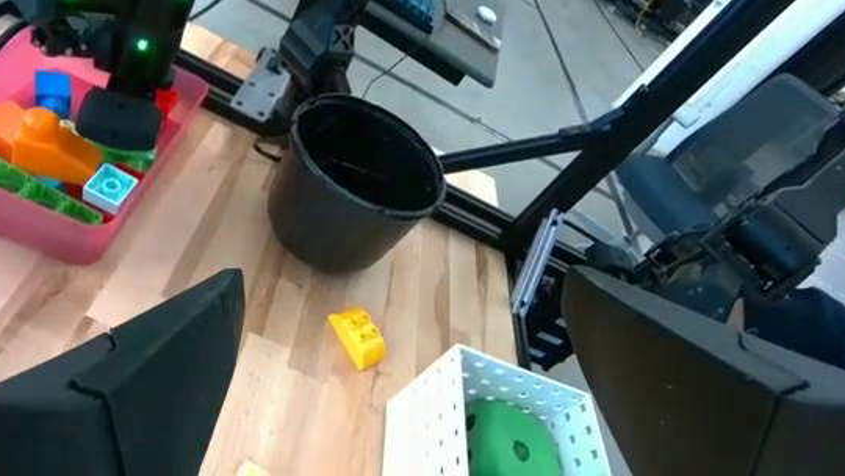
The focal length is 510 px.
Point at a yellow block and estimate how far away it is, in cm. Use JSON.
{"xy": [360, 335], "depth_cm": 50.2}
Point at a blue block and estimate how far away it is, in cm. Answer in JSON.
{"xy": [110, 187], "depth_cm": 43.5}
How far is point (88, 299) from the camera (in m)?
0.42
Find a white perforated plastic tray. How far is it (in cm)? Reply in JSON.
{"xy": [423, 421], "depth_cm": 40.9}
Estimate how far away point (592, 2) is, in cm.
523.0
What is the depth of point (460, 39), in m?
1.10
